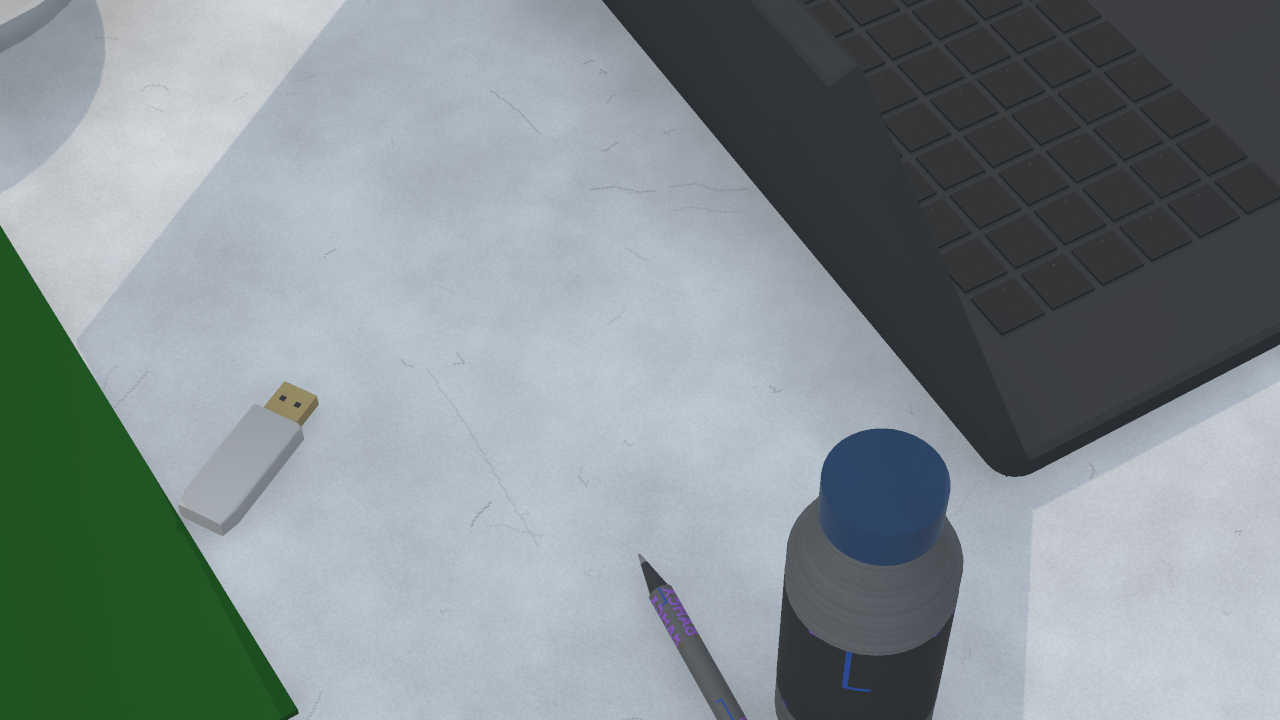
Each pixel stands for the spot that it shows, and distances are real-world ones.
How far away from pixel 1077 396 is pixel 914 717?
126 mm

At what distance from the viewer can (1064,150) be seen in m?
0.673

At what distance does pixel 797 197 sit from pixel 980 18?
14.4cm

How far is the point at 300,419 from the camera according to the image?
2.038ft

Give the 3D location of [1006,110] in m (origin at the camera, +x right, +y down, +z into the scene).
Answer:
(0.121, -0.082, 0.686)

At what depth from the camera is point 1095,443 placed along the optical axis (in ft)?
2.031

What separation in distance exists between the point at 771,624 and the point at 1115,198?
18.6 cm

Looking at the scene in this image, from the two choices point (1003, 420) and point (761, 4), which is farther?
point (1003, 420)

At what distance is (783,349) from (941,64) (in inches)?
4.90

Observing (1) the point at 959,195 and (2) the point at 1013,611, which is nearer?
(2) the point at 1013,611

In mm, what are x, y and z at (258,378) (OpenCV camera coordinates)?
(-117, 6, 638)

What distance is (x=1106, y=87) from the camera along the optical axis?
690mm

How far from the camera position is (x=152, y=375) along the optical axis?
2.096ft

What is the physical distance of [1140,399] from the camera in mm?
615

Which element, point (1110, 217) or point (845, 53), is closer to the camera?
point (845, 53)

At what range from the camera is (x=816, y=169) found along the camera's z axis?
1.728ft

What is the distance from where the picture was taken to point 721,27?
1.671 ft
